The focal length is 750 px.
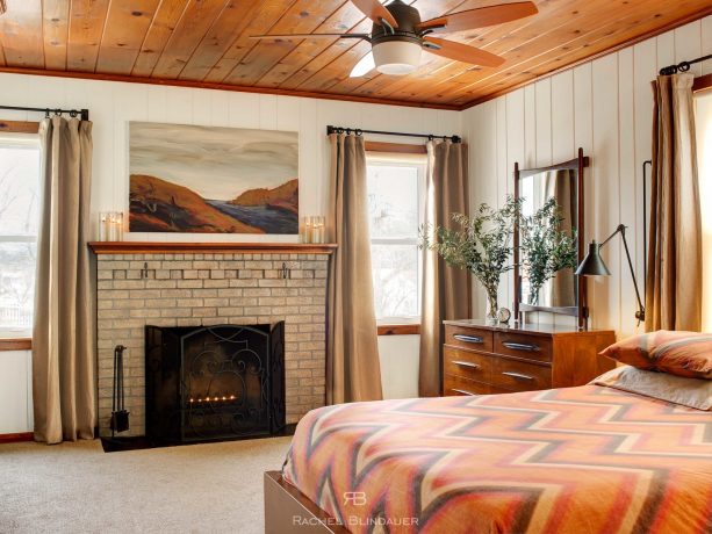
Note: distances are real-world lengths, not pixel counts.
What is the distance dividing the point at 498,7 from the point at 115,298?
3.40m

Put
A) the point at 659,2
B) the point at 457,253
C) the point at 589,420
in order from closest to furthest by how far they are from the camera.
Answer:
the point at 589,420 < the point at 659,2 < the point at 457,253

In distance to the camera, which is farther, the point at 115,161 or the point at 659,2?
the point at 115,161

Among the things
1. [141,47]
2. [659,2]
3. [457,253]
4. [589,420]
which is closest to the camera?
[589,420]

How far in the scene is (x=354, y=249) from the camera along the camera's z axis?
19.0 ft

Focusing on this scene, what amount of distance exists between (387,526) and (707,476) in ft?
2.91

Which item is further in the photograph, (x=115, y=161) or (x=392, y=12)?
(x=115, y=161)

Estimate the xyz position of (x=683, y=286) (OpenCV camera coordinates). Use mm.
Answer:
(1737, 102, 3988)

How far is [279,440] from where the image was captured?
513 cm

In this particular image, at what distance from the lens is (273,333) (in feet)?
18.0

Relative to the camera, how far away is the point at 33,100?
5137mm

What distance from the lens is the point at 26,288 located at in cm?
521

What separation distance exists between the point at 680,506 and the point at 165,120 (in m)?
4.48

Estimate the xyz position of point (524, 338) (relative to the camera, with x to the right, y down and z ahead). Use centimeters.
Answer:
(103, 44, 458)

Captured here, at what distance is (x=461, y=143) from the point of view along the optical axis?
625 centimetres

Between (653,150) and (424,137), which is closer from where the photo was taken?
(653,150)

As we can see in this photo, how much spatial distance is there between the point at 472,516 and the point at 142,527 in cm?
208

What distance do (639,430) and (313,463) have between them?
3.79 ft

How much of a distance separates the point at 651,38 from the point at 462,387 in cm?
249

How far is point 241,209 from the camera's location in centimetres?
559

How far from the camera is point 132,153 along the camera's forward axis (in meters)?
5.34

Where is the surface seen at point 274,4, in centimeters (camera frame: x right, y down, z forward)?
(-42, -136, 388)

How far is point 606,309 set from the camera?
186 inches
